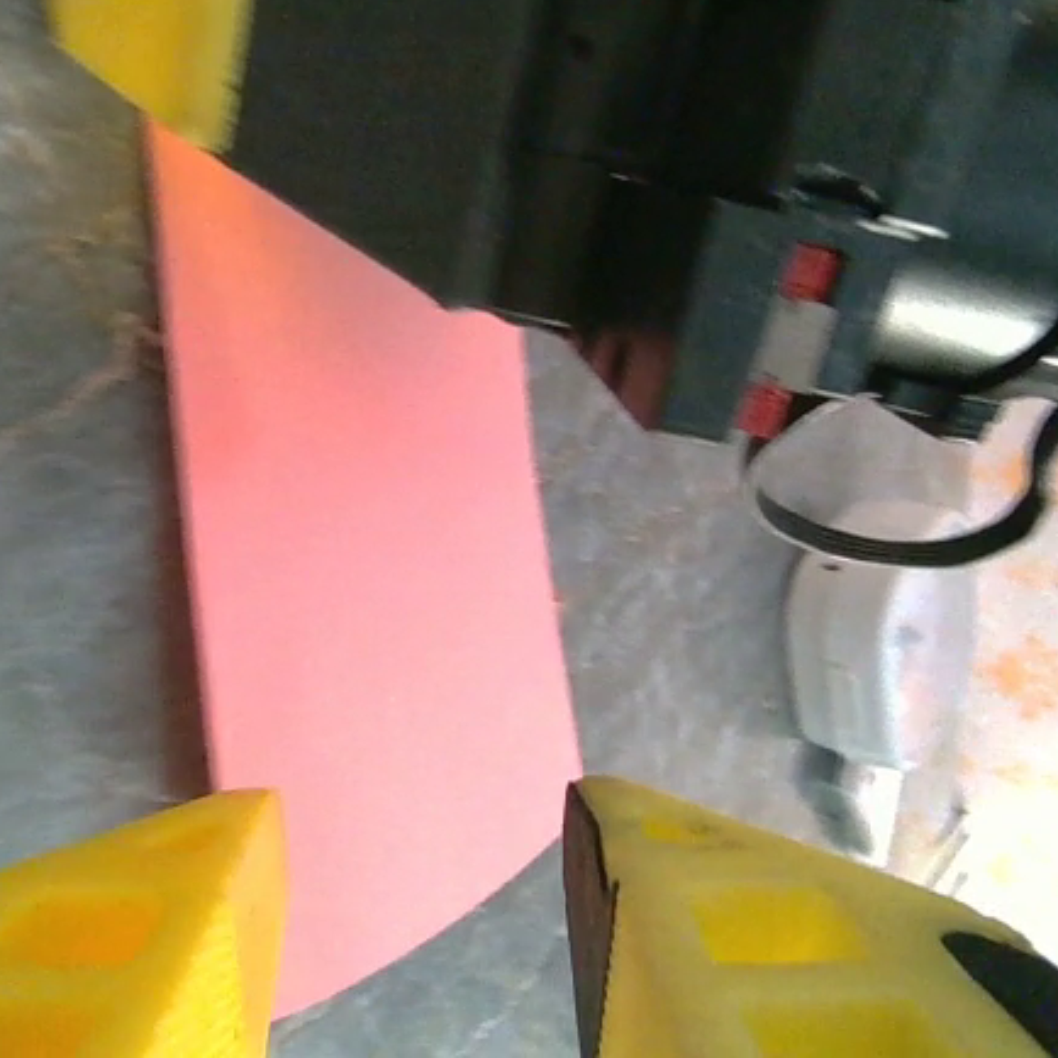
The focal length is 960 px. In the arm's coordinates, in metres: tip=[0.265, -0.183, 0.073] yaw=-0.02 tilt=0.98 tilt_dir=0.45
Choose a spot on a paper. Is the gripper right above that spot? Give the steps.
Paper: at (366, 596)
Going straight down, the gripper lands at: (63, 710)
Offset right in the image: about 0.062 m
Offset up in the image: about 0.006 m
Image right, in the arm's axes = (cos(yaw), sin(yaw)) = (cos(-0.02), sin(-0.02)) = (1.000, -0.020)
Image up, in the arm's axes = (-sin(yaw), cos(yaw)) = (0.020, 1.000)
Move = offset right * image right + offset up * image up = 0.062 * (1.000, -0.020) + 0.006 * (0.020, 1.000) = (0.062, 0.005) m
New position = tip + move = (0.265, -0.183) + (0.062, 0.005) = (0.327, -0.178) m
Distance to move = sqrt(0.062^2 + 0.005^2) = 0.062 m
Lined up (within 0.02 m)? 0.062 >= 0.02, so no
